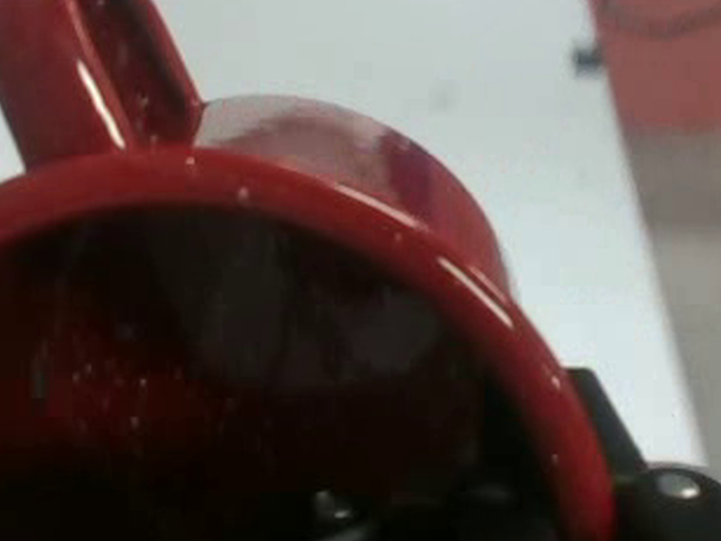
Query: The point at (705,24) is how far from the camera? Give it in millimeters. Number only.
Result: 1279
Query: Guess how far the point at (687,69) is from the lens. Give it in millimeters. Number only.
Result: 1347
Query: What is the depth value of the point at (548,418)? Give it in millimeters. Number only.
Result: 142
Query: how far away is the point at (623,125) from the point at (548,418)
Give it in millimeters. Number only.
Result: 1297
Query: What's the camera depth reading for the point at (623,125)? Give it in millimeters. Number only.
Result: 1406
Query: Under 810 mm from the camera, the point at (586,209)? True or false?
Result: true
